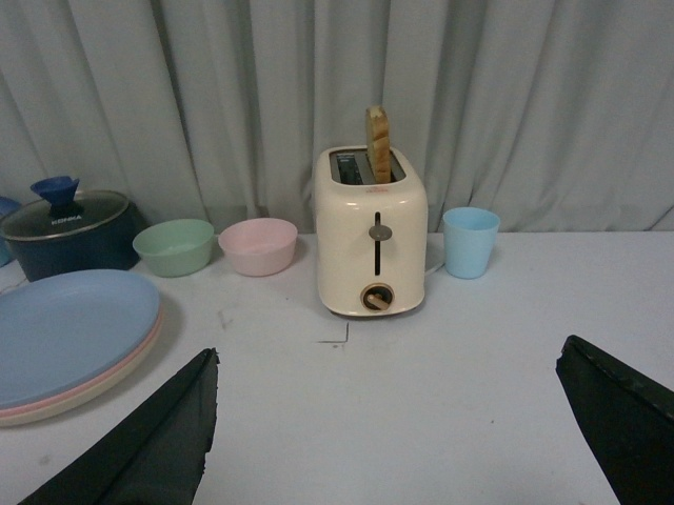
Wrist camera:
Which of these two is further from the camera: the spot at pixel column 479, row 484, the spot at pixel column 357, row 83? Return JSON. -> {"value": "spot at pixel column 357, row 83"}
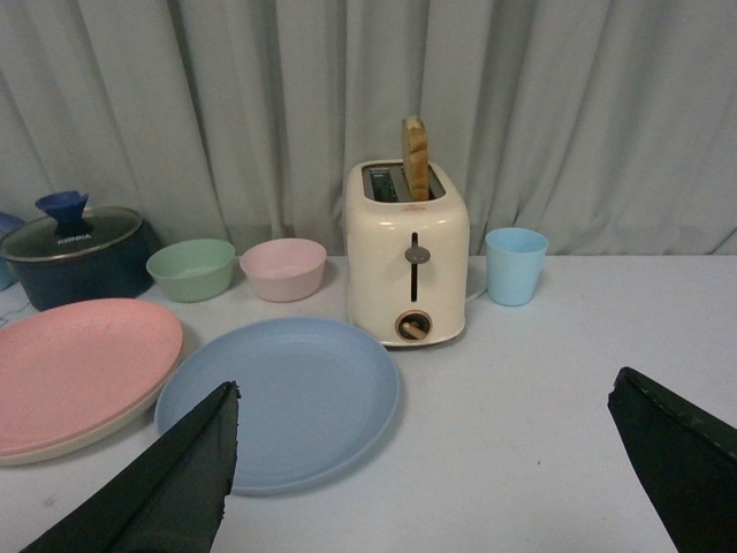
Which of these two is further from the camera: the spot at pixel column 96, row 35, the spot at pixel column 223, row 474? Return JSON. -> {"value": "spot at pixel column 96, row 35"}
